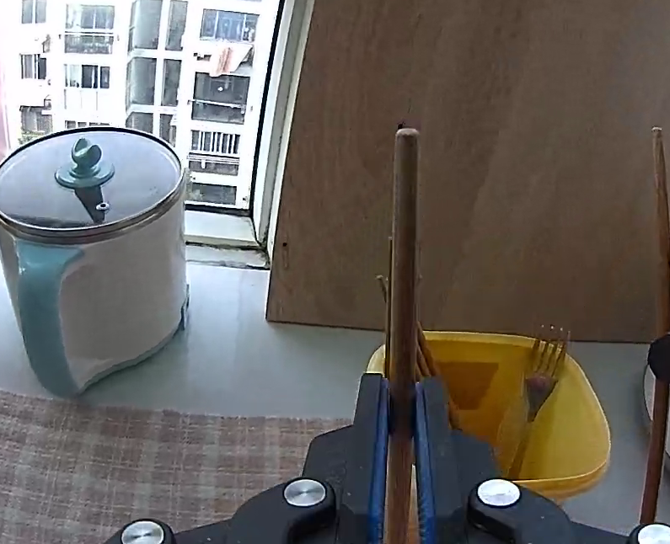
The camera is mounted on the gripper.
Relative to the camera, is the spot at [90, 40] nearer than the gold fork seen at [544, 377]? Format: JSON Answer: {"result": false}
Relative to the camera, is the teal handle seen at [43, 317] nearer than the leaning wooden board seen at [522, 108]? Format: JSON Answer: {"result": true}
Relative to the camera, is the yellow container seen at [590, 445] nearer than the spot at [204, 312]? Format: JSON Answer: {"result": true}
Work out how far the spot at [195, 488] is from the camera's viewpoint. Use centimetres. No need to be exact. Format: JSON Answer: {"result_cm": 35}
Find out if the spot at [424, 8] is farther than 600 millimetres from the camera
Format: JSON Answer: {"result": false}
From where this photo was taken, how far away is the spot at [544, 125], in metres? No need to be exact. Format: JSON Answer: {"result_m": 0.42}
